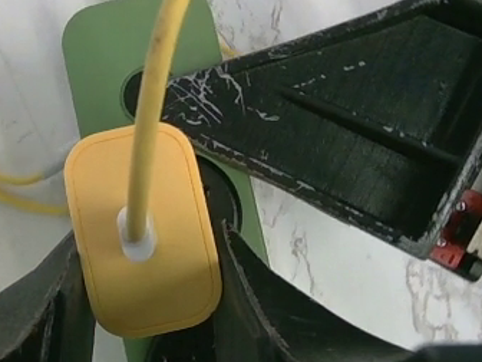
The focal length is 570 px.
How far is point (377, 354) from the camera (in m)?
0.068
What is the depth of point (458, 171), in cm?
13.1
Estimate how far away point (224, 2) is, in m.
0.263
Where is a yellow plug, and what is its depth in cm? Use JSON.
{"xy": [155, 285], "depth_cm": 11.8}
